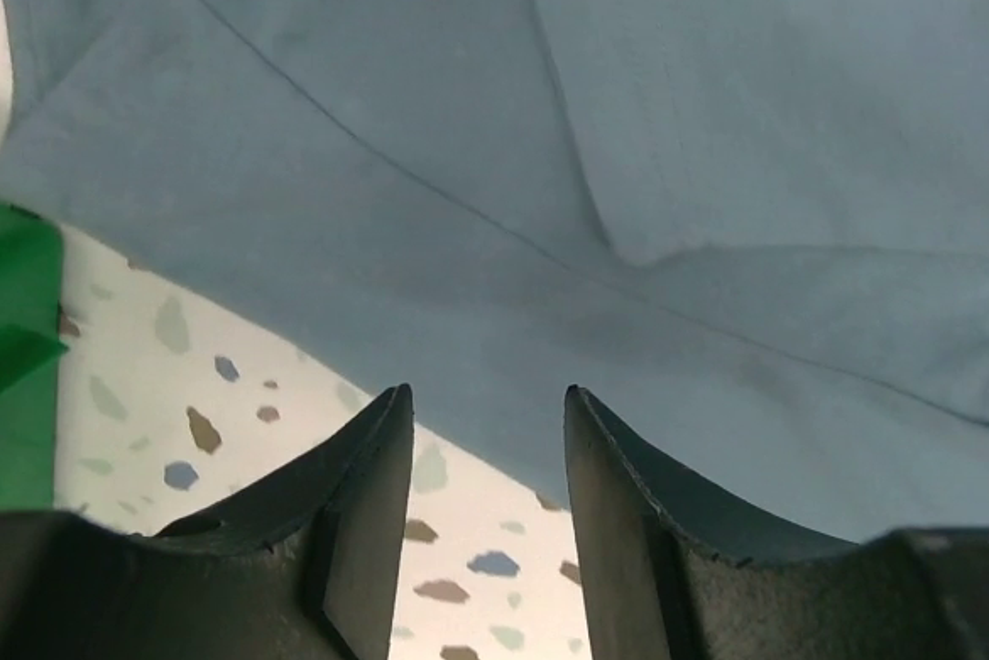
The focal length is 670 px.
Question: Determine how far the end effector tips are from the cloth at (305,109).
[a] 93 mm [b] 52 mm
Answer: [a] 93 mm

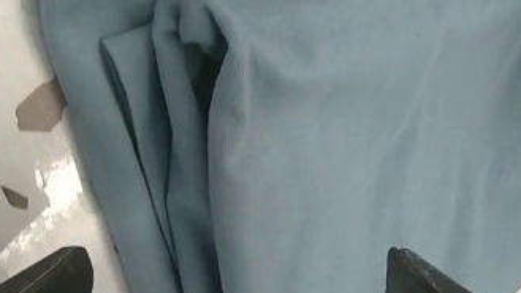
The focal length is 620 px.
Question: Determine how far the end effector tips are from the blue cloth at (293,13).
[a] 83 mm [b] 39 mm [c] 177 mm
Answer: [a] 83 mm

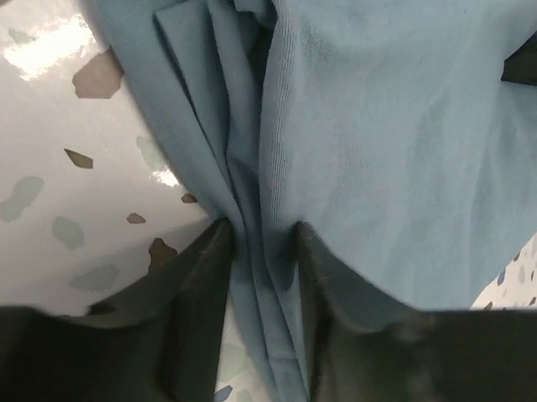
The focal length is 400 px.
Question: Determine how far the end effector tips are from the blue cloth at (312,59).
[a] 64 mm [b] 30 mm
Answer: [a] 64 mm

